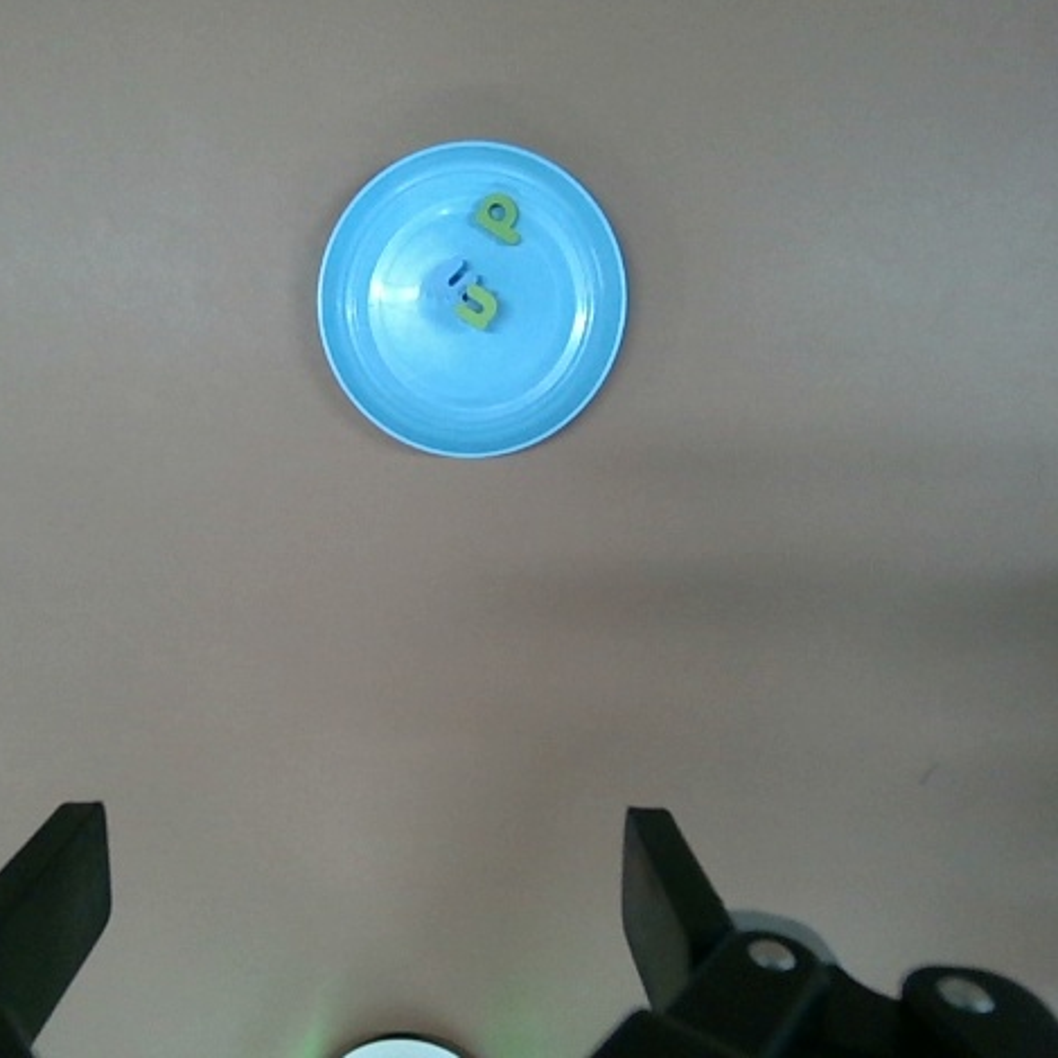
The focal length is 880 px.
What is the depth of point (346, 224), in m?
0.562
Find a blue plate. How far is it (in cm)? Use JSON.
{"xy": [389, 362], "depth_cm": 59.4}
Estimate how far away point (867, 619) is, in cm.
62.8
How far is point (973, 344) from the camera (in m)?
0.586
